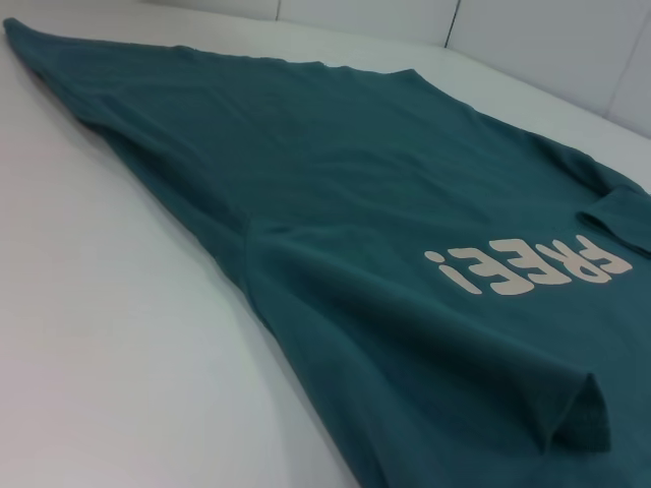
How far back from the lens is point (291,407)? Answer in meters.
About 0.255 meters
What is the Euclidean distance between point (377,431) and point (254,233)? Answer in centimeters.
About 16.4 centimeters
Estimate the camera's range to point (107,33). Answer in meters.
About 0.720 meters
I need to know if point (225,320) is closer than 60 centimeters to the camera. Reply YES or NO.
YES
